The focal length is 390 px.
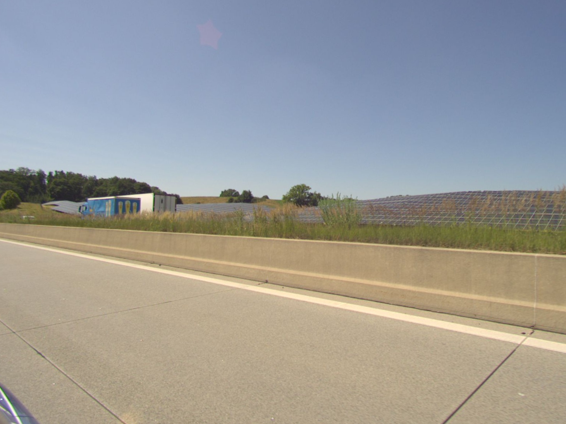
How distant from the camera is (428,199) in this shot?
20.0ft

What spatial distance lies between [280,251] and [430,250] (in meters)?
3.24

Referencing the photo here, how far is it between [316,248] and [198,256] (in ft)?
13.1

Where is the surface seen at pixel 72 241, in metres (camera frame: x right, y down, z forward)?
(-8.74, 1.19, 16.92)

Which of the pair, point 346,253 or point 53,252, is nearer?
point 346,253

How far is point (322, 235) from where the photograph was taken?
25.0ft

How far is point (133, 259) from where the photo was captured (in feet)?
41.4

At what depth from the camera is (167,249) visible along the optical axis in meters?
11.3

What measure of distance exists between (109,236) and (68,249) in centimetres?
405

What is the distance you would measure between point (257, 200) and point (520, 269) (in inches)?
298

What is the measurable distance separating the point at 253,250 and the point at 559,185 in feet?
19.2

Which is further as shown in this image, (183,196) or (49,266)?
(183,196)

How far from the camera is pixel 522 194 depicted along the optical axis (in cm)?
509

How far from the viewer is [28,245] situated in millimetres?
20736

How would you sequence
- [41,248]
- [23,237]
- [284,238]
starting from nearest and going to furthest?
[284,238]
[41,248]
[23,237]

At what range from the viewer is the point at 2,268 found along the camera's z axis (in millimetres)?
11356

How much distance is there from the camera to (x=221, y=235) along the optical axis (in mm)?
9810

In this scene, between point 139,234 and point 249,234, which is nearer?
point 249,234

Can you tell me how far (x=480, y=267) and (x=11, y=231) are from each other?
27534 millimetres

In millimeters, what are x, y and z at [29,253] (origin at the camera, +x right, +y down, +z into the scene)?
(-9874, 1584, 15978)

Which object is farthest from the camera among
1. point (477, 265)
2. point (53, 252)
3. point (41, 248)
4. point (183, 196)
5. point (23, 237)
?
point (183, 196)

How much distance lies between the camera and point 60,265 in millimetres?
11883

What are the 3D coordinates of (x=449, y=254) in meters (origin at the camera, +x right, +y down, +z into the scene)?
(2.44, 0.60, 5.49)
